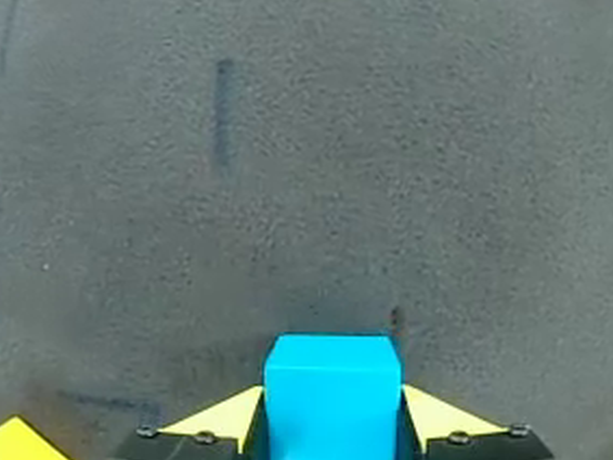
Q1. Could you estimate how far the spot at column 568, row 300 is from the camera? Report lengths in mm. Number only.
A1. 121

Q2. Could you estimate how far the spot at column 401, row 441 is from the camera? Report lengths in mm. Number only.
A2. 93

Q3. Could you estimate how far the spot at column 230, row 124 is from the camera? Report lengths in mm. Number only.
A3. 124

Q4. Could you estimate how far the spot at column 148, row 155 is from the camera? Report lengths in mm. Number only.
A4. 125

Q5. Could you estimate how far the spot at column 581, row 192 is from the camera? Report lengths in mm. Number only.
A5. 121

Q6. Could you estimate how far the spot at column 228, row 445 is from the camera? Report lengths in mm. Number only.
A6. 78

